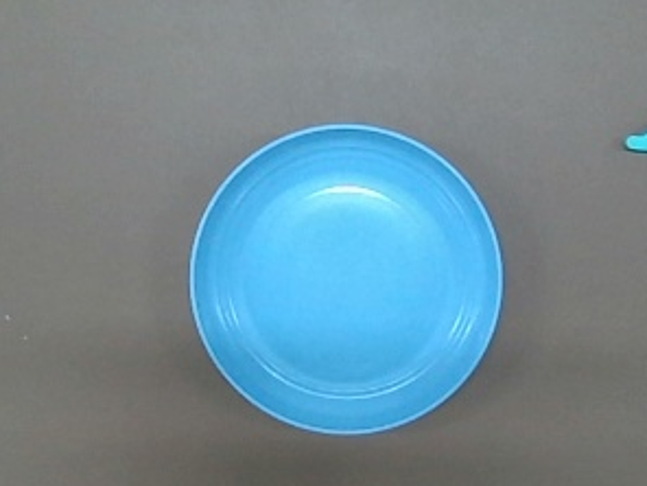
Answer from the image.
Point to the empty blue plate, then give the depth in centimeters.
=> column 348, row 279, 55.3cm
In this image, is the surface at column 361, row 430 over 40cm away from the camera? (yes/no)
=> yes
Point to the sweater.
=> not in the image
